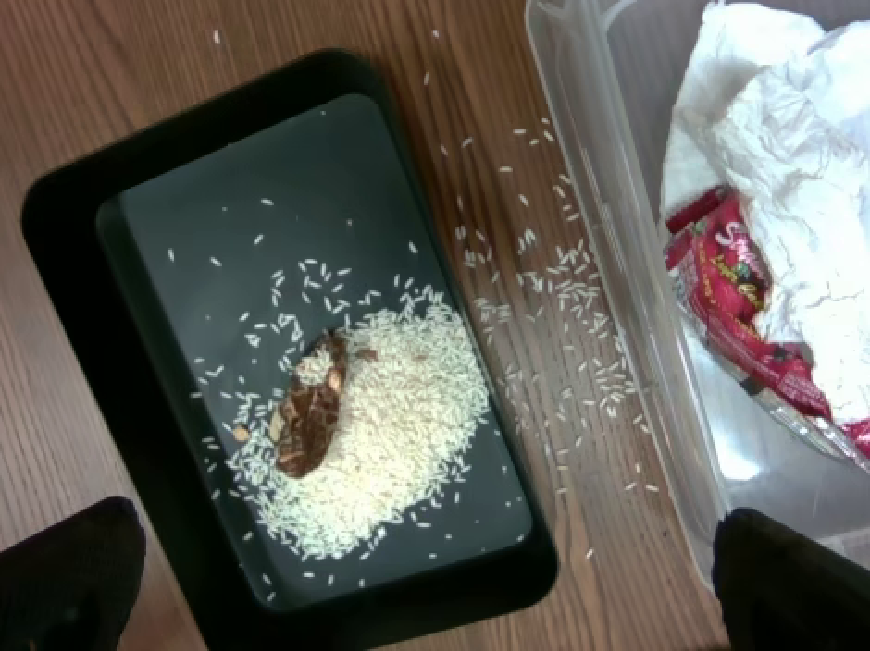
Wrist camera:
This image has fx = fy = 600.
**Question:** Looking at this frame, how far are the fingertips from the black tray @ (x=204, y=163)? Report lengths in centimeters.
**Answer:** 26.3

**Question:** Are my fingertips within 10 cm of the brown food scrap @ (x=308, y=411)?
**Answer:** No

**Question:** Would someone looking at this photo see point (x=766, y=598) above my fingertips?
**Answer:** No

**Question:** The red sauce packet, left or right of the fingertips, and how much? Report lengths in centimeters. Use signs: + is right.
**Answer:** 12.4

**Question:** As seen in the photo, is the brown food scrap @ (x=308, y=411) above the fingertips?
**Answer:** Yes

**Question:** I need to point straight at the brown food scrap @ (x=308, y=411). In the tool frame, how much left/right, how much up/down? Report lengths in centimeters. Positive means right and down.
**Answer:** (-6.0, 9.7)

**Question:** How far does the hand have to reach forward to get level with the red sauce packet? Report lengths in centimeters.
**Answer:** 17.7

